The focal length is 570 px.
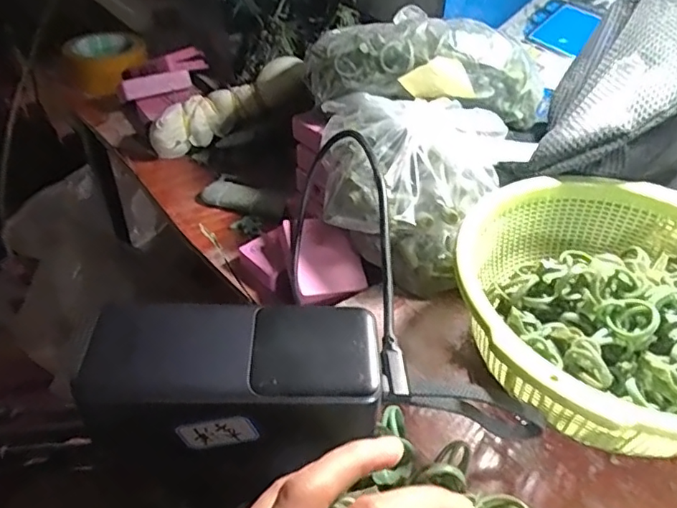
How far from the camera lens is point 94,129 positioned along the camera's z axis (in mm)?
656

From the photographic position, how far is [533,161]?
15.85 inches

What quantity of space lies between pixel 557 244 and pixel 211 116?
0.354 metres

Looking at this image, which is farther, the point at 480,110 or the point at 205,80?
the point at 205,80

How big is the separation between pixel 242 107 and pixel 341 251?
0.223 metres

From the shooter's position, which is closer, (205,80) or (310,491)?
(310,491)

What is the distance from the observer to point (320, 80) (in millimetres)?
463

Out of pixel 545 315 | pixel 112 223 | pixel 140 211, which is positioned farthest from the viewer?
pixel 140 211

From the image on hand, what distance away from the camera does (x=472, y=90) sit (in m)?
0.444

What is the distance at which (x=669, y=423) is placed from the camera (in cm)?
25.7

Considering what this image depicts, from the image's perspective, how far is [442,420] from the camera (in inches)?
13.39

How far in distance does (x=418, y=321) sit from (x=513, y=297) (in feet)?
0.227

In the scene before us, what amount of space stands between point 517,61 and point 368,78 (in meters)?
0.119

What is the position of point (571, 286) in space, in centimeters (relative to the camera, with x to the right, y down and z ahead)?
(14.6, 2.0, 35.9)

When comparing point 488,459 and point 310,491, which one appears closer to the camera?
point 310,491

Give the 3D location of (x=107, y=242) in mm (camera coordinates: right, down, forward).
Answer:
(-341, -18, 836)

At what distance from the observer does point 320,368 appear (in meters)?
0.238

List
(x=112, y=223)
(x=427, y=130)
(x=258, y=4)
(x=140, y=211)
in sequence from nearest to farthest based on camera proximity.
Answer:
(x=427, y=130)
(x=258, y=4)
(x=112, y=223)
(x=140, y=211)

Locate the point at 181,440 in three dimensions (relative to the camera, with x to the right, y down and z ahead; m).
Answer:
(-0.069, 0.082, 0.250)

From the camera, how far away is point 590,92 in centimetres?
41.2

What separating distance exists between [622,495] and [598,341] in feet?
0.278

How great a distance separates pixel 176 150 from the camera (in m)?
0.582

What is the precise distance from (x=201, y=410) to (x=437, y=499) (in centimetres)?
10.2
